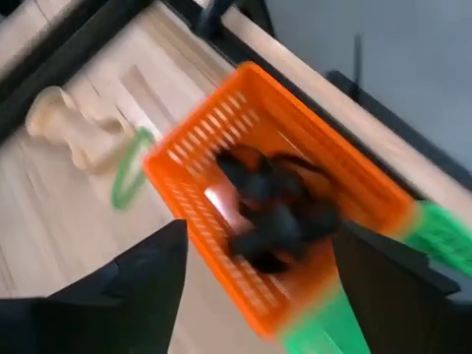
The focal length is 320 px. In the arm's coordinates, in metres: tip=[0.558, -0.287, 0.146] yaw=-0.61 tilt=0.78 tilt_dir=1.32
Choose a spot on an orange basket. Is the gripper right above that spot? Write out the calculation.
Orange basket: pixel (287, 226)
Going straight down, the gripper lands at: (312, 266)
Gap right in the image ~ -0.011 m
Gap up in the image ~ 0.024 m
Image right, in the arm's axes = (cos(yaw), sin(yaw)) = (cos(-0.61), sin(-0.61)) = (0.820, -0.573)
Image up, in the arm's axes = (-sin(yaw), cos(yaw)) = (0.573, 0.820)
Move = gap right * image right + gap up * image up = -0.011 * (0.820, -0.573) + 0.024 * (0.573, 0.820) = (0.005, 0.026) m
Goal = tip + move = (0.558, -0.287) + (0.005, 0.026) = (0.563, -0.261) m
Distance to move = sqrt(0.005**2 + 0.026**2) = 0.026 m
Lined up (within 0.02 m)? 0.026 >= 0.02, so no
